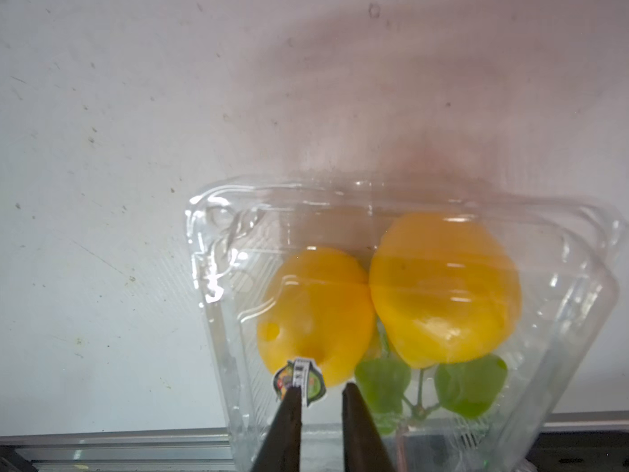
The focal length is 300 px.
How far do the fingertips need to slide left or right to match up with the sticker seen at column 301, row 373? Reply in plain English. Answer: The left/right gap between the gripper fingers and the sticker seen at column 301, row 373 measures 1.0 cm to the left.
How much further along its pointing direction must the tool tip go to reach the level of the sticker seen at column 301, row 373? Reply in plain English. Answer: The approach depth from the fingertips to the sticker seen at column 301, row 373 is about 2.2 cm.
